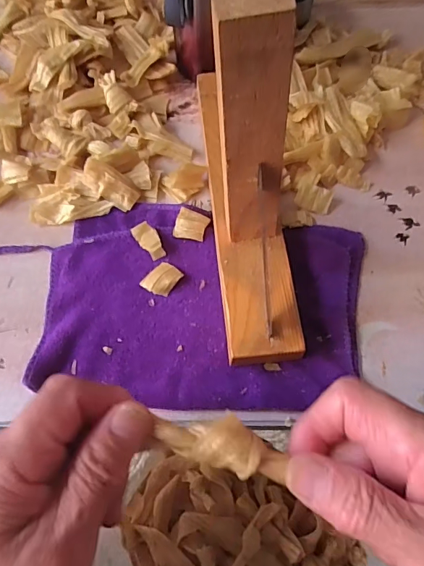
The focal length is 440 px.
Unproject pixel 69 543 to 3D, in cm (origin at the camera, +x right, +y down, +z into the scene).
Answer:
(-5.1, 9.4, 15.8)

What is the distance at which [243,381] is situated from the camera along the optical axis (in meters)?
0.274

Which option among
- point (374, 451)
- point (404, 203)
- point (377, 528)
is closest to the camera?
point (377, 528)

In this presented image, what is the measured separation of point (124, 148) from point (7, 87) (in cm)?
15.0

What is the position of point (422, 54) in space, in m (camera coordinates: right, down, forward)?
(0.196, -0.212, 0.407)

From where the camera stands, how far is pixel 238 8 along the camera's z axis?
0.167 meters

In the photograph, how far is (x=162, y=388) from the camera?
0.898 feet

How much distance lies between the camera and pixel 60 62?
390mm

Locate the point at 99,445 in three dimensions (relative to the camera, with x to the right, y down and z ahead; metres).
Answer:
(-0.046, 0.067, 0.180)

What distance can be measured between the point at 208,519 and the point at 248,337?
0.289m

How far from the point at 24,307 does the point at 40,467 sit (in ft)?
0.538

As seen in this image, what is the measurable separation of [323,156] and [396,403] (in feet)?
0.721

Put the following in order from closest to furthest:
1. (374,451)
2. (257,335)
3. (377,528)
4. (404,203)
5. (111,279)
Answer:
(377,528), (374,451), (257,335), (111,279), (404,203)

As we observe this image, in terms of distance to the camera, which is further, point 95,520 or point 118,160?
point 118,160

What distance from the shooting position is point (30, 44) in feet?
1.326

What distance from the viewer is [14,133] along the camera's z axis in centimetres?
37.3

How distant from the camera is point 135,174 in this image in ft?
1.130

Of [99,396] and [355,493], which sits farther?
[99,396]

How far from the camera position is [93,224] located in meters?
0.335

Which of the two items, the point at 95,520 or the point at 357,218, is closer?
the point at 95,520

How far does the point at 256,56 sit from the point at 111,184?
18.5cm

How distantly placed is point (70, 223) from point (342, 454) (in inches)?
9.98

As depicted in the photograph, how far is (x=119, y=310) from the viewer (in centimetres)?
29.9
